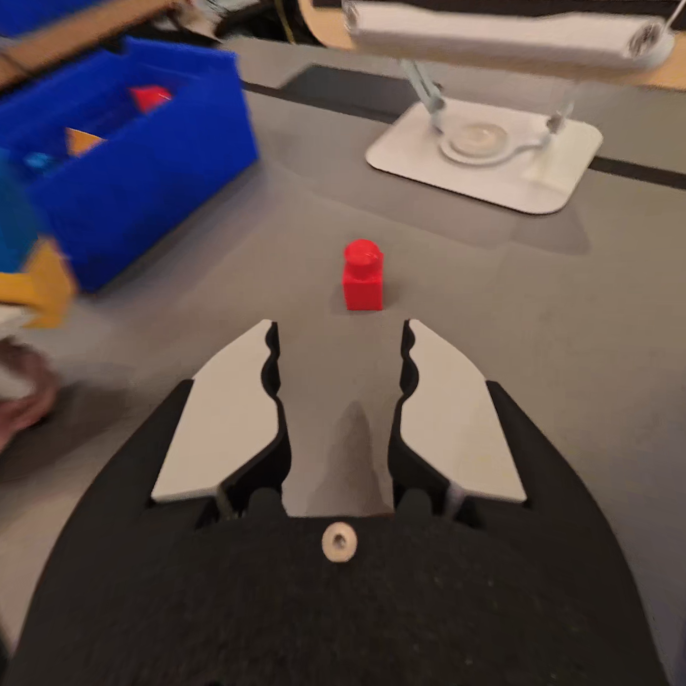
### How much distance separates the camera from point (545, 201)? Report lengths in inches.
11.1

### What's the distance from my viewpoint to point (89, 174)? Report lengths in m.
0.248

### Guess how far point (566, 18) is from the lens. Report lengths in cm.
16.7

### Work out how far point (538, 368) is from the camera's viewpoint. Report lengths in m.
0.212

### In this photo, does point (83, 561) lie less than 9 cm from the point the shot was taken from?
yep

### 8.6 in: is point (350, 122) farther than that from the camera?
yep

